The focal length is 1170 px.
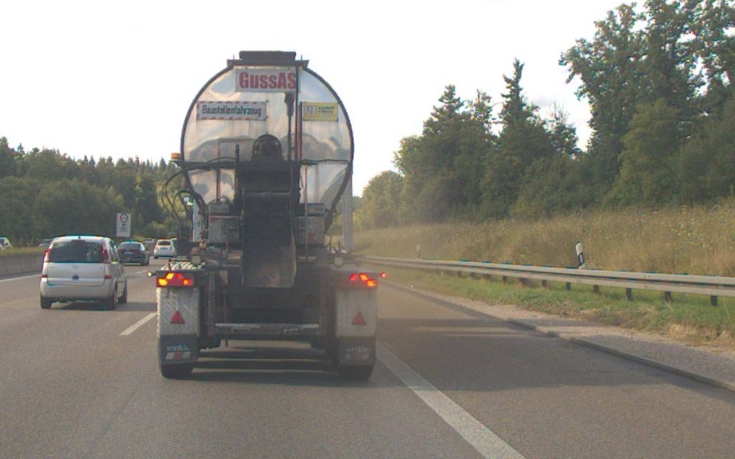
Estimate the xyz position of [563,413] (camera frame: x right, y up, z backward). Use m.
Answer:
(1.77, -1.59, -10.81)

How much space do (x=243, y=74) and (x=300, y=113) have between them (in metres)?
0.77

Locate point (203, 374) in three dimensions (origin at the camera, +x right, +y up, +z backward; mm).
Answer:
(-1885, -1594, -13339)

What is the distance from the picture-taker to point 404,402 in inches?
445

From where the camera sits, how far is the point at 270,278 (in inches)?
486

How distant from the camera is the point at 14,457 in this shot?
8.01 meters

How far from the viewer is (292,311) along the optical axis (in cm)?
1265

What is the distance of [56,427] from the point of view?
9.32m

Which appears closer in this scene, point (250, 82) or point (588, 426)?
point (588, 426)

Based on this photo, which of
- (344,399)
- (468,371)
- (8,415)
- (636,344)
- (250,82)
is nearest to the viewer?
(8,415)

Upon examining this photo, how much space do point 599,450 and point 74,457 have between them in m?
3.85

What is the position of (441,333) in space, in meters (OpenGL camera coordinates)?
(1.24, -1.67, -19.95)

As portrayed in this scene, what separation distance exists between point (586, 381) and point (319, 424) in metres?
4.52

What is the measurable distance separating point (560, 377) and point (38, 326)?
414 inches

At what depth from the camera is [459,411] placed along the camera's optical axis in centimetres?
1071

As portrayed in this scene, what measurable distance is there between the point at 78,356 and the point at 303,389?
4.40 m

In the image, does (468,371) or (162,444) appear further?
(468,371)

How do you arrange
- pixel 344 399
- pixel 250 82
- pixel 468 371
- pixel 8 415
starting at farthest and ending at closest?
pixel 468 371 > pixel 250 82 > pixel 344 399 > pixel 8 415

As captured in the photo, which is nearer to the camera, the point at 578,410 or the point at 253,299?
the point at 578,410

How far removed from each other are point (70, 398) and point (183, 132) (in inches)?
130

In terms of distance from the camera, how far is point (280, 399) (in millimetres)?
11355

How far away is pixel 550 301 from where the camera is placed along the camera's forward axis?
27228 millimetres

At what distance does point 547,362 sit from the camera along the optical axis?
50.2ft
